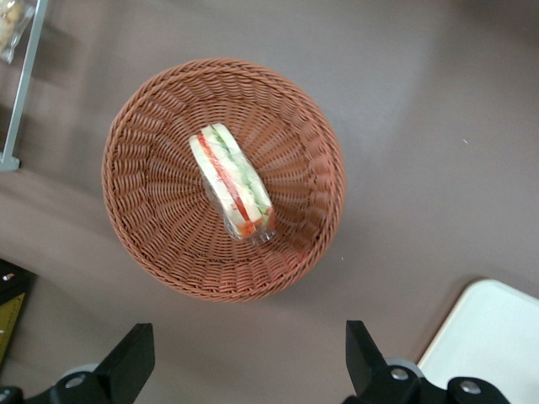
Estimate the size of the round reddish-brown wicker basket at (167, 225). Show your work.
True span: about 28.9 cm
Opposite edges: (219, 58), (227, 299)
Apparent span = sqrt((227 - 219)^2 + (299 - 58)^2) = 241 px
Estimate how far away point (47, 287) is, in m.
0.49
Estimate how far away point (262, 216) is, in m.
0.33
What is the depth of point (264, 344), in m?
0.49
